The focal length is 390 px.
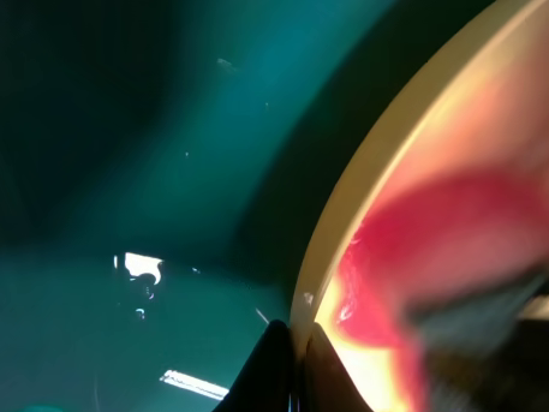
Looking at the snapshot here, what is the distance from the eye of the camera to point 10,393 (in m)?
0.10

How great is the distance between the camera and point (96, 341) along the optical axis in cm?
10.0

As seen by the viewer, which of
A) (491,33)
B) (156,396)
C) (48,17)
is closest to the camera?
(48,17)

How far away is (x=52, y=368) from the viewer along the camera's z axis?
0.330ft

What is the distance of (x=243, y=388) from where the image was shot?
63mm

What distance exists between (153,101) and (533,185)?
4.61 inches

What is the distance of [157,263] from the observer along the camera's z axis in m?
0.09

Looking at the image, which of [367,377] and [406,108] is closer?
[406,108]

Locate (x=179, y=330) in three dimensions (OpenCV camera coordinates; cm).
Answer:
(-2.5, 3.4, 10.7)

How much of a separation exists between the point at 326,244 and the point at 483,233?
5.6cm

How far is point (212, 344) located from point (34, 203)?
6.0 centimetres

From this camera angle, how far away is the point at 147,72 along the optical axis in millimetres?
73

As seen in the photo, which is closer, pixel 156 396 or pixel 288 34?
pixel 288 34

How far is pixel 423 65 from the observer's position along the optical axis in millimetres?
90

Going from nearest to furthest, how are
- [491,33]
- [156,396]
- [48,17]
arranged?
[48,17] < [491,33] < [156,396]

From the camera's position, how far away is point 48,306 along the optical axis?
0.09 m

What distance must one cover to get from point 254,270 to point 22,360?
5.9 centimetres

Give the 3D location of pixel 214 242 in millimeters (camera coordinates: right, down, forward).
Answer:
(-14, 9, 96)

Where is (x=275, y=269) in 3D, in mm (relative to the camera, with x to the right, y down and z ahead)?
(0, 17, 106)

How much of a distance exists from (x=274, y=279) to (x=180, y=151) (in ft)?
0.15

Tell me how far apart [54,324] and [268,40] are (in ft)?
0.27

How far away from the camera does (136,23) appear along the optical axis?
0.07 m

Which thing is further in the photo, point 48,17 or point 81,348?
point 81,348
